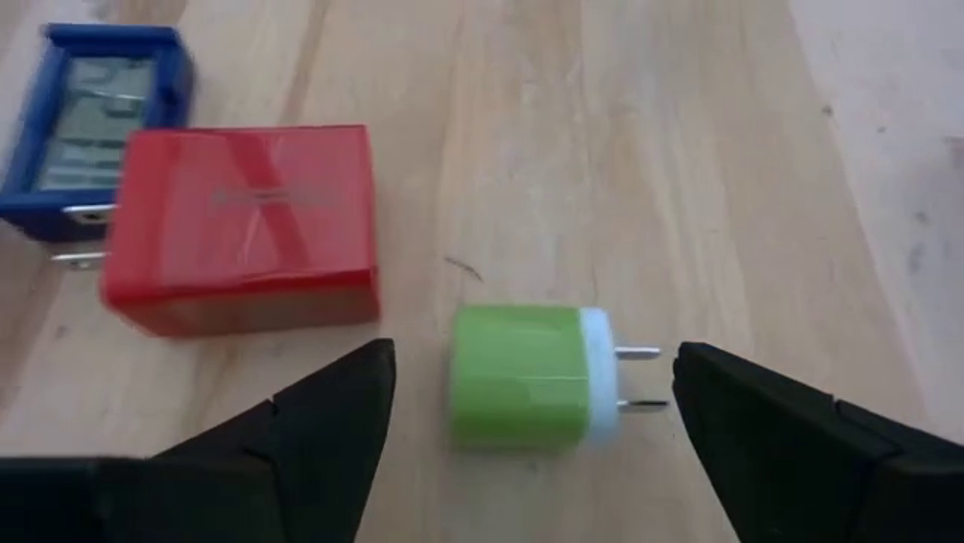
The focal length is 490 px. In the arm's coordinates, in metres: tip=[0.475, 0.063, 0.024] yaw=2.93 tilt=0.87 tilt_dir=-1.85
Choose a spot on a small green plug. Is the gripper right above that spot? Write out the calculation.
Small green plug: at (526, 374)
Going straight down, the gripper lands at: (532, 359)
Gap right in the image: about -0.002 m
Gap up in the image: about -0.005 m
Image right, in the arm's axes = (cos(yaw), sin(yaw)) = (cos(2.93), sin(2.93)) = (-0.978, 0.210)
Image up, in the arm's axes = (-sin(yaw), cos(yaw)) = (-0.210, -0.978)
Move = gap right * image right + gap up * image up = -0.002 * (-0.978, 0.210) + (-0.005) * (-0.210, -0.978) = (0.003, 0.004) m
New position = tip + move = (0.475, 0.063) + (0.003, 0.004) = (0.478, 0.067) m
Distance to move = sqrt(0.003^2 + 0.004^2) = 0.005 m
Lined up (within 0.02 m)? 0.005 < 0.02, so yes
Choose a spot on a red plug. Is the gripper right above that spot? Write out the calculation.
Red plug: at (241, 227)
Going straight down, the gripper lands at: (532, 359)
Gap right in the image: about -0.065 m
Gap up in the image: about 0.024 m
Image right, in the arm's axes = (cos(yaw), sin(yaw)) = (cos(2.93), sin(2.93)) = (-0.978, 0.210)
Image up, in the arm's axes = (-sin(yaw), cos(yaw)) = (-0.210, -0.978)
Move = gap right * image right + gap up * image up = -0.065 * (-0.978, 0.210) + 0.024 * (-0.210, -0.978) = (0.059, -0.037) m
New position = tip + move = (0.475, 0.063) + (0.059, -0.037) = (0.534, 0.026) m
Distance to move = sqrt(0.059^2 + (-0.037)^2) = 0.070 m
Lined up (within 0.02 m)? 0.070 >= 0.02, so no
